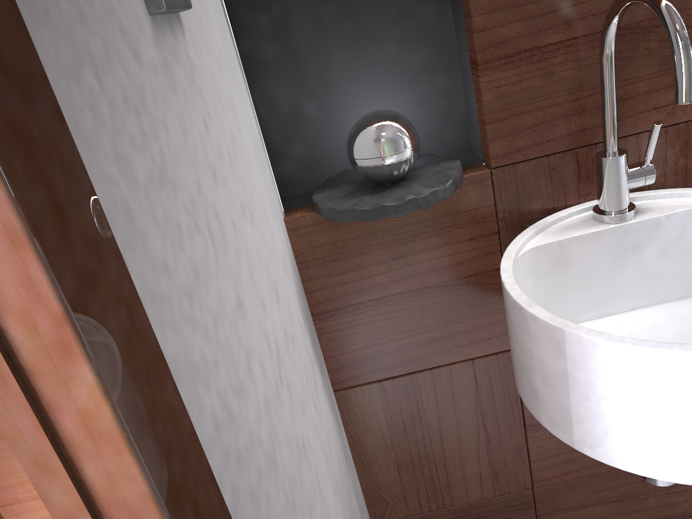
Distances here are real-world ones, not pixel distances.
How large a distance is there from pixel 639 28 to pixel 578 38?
8cm

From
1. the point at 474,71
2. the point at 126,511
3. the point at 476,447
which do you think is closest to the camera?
the point at 126,511

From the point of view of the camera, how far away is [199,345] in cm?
33

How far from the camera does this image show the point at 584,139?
0.87m

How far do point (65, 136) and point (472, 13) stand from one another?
69cm

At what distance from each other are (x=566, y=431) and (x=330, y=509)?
0.94 ft

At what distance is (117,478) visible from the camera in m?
0.22

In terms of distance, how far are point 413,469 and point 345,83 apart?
0.69 m

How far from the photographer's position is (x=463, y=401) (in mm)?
1038

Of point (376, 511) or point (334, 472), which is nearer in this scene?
point (334, 472)

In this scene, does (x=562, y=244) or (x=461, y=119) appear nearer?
(x=562, y=244)

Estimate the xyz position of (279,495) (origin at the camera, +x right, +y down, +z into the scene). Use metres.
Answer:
(-0.05, 0.17, 0.43)

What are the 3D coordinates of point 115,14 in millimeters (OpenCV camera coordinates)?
(-122, -129, 317)

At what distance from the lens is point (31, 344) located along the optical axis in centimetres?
19

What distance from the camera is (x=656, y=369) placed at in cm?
57

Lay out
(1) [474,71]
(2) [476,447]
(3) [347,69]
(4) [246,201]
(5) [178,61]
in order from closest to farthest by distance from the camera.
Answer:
1. (5) [178,61]
2. (4) [246,201]
3. (1) [474,71]
4. (3) [347,69]
5. (2) [476,447]

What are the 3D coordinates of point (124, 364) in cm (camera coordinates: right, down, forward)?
(-8, 4, 22)

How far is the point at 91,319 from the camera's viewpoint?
0.67ft

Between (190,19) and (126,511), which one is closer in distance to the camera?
(126,511)

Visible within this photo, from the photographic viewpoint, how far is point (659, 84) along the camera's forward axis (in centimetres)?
85

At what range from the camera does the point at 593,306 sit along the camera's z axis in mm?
886

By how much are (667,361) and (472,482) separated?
0.64 metres

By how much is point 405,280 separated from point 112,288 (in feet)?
2.41
